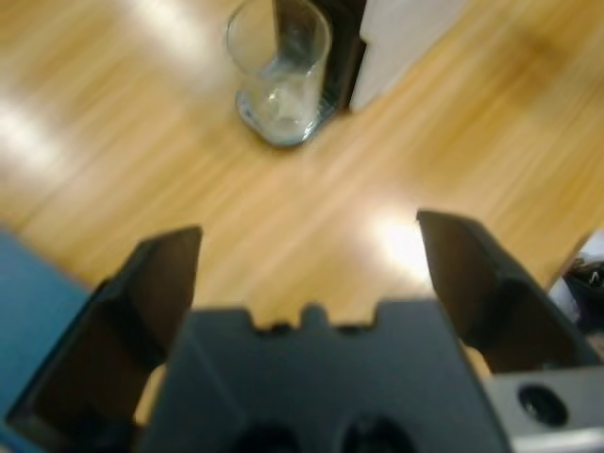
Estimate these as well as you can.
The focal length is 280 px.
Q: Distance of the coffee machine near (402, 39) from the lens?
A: Roughly 9.2 in.
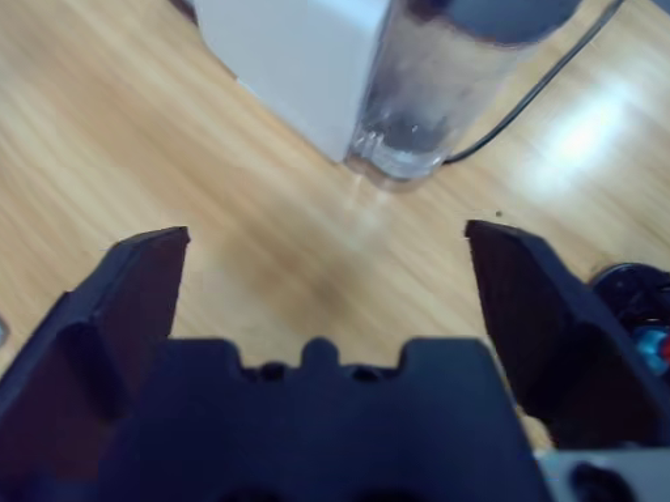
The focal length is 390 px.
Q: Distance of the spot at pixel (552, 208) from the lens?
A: Roughly 14.1 in.
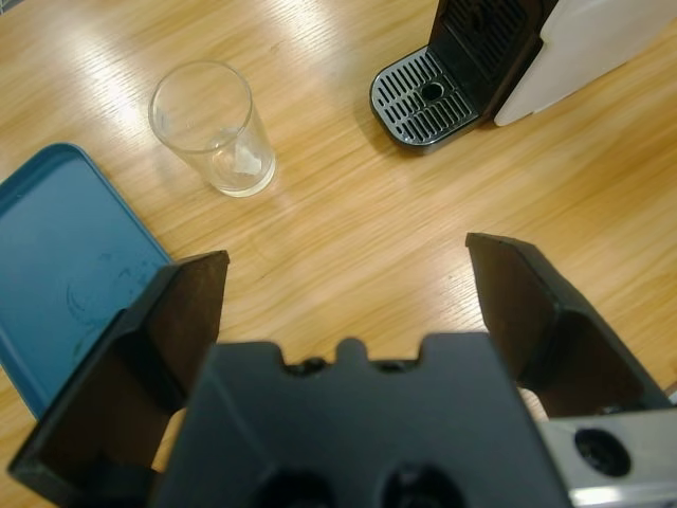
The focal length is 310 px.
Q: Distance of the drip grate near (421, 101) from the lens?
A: Roughly 10.6 in.
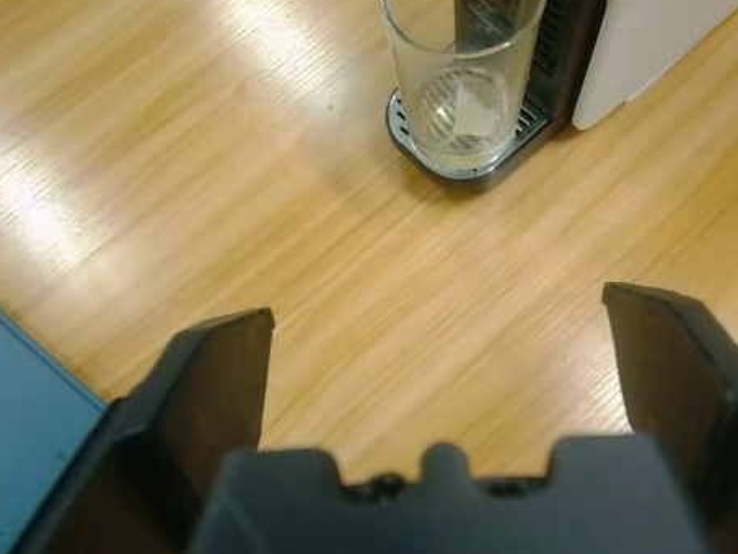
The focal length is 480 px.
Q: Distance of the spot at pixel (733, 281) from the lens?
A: Roughly 10.0 in.
